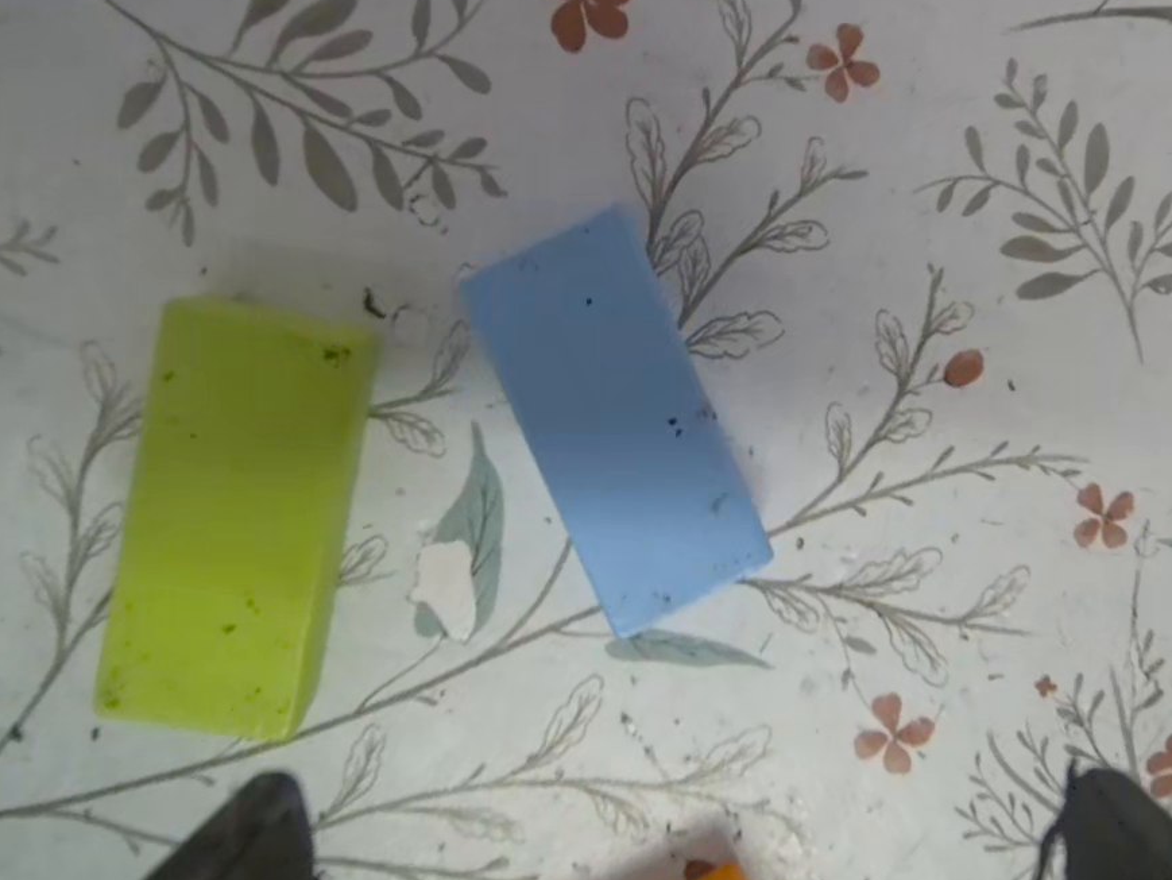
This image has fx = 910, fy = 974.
If you stuck a marker halfway between the green block located at <255, 412> and the blue block located at <571, 311>, which side of the marker would the green block located at <255, 412> be on, left or right?
Answer:
left
Counting sideways only, which of the blue block located at <571, 311> or the green block located at <255, 412> sits farther from the right side of the frame?
Answer:
the green block
